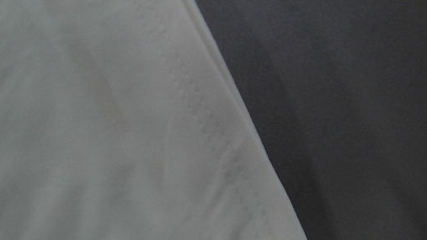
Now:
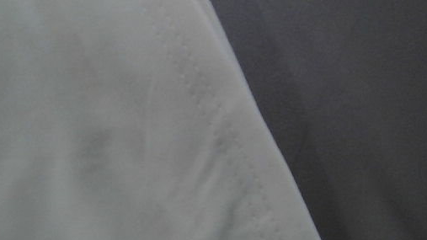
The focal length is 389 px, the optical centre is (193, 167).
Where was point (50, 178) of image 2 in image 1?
[83, 204]
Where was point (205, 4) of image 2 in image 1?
[216, 55]
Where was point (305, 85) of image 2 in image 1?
[304, 123]
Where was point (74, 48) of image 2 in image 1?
[103, 93]
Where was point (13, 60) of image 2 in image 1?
[52, 102]
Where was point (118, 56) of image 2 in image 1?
[140, 99]
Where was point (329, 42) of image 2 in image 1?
[326, 85]
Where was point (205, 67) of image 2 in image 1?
[216, 110]
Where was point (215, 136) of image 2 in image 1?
[223, 169]
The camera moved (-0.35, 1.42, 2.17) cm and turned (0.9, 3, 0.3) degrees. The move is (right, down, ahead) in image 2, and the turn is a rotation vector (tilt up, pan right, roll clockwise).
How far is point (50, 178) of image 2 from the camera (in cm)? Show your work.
In image 1: (83, 204)
Lens distortion: small
Corrected for the turn = (83, 204) rotated by (-0.9, -3, -0.3) degrees = (61, 211)
Disparity in y = 211 - 178 = 33 px
Pixels from centre = 211 - 167 = 44 px
Depth = (focal length * move down - pixels from centre * move ahead) / disparity = (389 * 1.42 - 44 * 2.17) / 33 = (552.38 - 95.48) / 33 = 456.9 / 33 = 13.8 cm
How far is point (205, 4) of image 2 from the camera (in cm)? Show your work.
In image 1: (216, 55)
Lens distortion: small
Corrected for the turn = (216, 55) rotated by (-0.9, -3, -0.3) degrees = (195, 62)
Disparity in y = 62 - 4 = 58 px
Pixels from centre = 62 - 167 = -105 px
Depth = (focal length * move down - pixels from centre * move ahead) / disparity = (389 * 1.42 - (-105) * 2.17) / 58 = (552.38 - (-227.85)) / 58 = 780.23 / 58 = 13.5 cm
